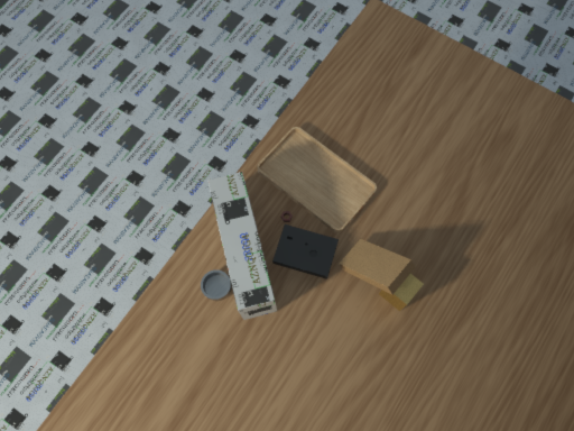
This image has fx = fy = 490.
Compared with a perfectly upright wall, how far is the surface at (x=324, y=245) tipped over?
90°.

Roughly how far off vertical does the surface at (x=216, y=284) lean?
90°.

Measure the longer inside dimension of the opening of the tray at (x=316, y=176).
209 millimetres.

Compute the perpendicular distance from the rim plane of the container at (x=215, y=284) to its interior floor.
20 millimetres.

